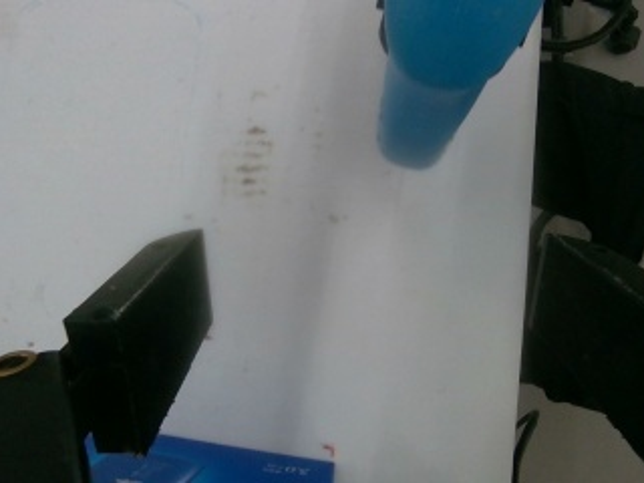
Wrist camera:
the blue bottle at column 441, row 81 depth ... 14.6 centimeters.
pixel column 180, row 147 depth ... 38.5 centimeters.
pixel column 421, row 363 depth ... 35.0 centimeters.
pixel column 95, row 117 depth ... 39.3 centimeters.
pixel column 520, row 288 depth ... 35.2 centimeters.
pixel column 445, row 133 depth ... 18.8 centimeters.
